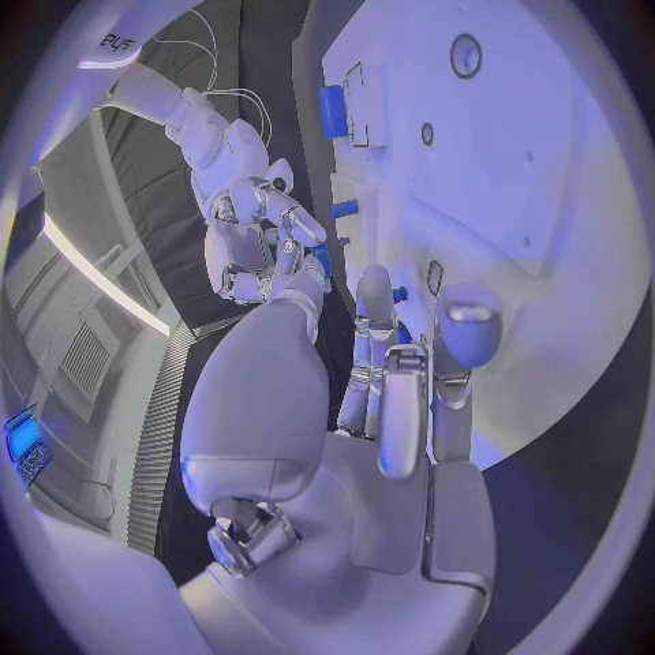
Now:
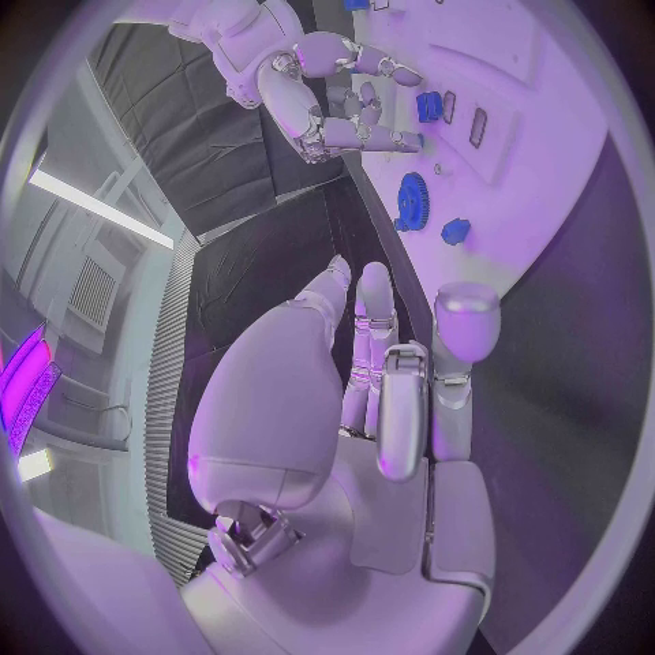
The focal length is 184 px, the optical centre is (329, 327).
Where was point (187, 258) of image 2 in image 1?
[181, 348]
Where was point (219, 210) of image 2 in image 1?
[214, 307]
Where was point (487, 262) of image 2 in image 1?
[473, 431]
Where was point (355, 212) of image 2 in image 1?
[345, 311]
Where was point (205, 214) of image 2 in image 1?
[201, 310]
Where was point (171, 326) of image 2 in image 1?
[162, 415]
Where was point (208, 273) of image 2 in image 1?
[201, 368]
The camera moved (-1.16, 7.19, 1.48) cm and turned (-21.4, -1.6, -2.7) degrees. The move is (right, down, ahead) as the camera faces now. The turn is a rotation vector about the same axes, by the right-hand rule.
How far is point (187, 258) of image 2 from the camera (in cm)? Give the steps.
In image 1: (181, 348)
Lens distortion: too large to triangulate
Depth ≈ 144.0 cm
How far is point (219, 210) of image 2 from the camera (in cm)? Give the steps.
In image 1: (214, 307)
Lens distortion: too large to triangulate
Depth ≈ 111.3 cm
